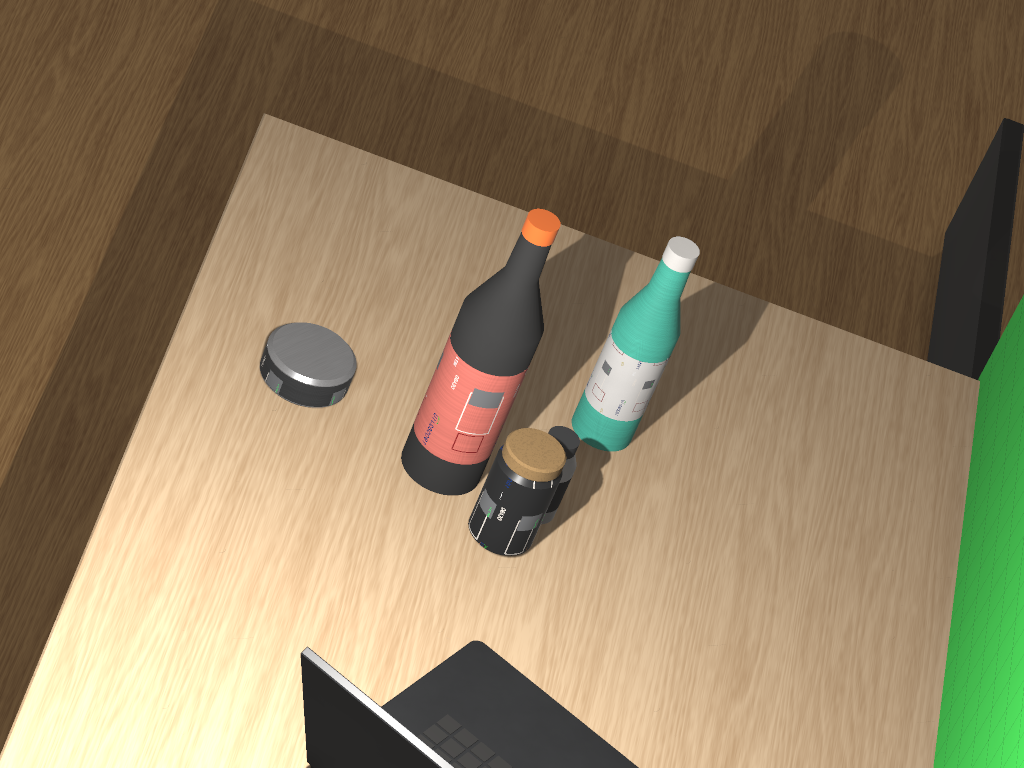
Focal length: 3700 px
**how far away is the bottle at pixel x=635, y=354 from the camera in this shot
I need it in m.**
Around 3.4 meters.

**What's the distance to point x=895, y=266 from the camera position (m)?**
Close to 5.1 meters.

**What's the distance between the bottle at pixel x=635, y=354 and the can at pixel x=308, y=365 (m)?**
Estimated: 0.3 meters.

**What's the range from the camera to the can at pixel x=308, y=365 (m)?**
Roughly 3.4 meters from the viewpoint.

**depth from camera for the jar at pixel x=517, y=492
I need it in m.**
I'd say 3.3 meters.

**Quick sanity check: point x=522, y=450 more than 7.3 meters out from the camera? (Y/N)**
N.

